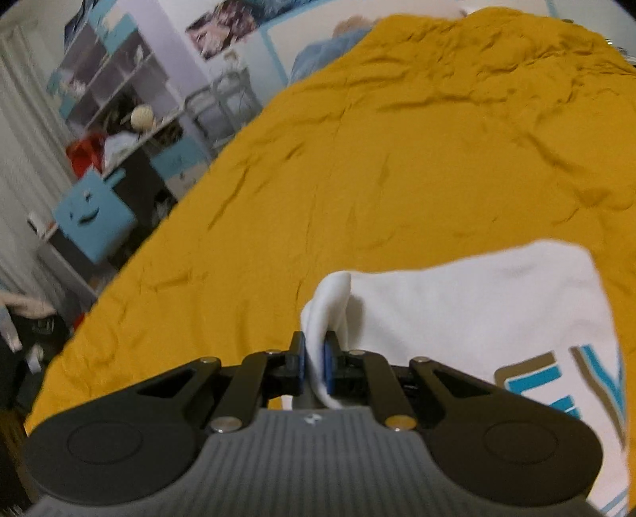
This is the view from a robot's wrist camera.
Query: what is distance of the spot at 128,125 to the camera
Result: 61.0 inches.
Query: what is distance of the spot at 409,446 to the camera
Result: 1.9 inches.
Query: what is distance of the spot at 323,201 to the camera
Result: 15.8 inches.
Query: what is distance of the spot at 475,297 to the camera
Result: 7.0 inches.
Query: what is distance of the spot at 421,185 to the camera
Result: 13.3 inches.
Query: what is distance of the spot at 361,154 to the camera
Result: 18.3 inches.
